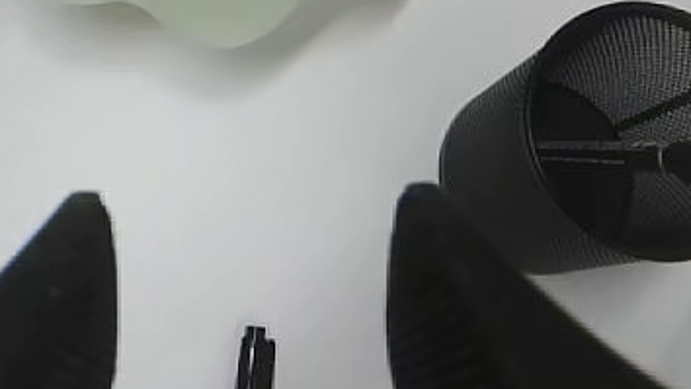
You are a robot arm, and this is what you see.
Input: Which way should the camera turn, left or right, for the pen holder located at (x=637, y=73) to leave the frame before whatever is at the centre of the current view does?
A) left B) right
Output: A) left
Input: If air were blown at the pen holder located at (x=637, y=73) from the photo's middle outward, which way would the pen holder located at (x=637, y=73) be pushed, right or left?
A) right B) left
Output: A) right
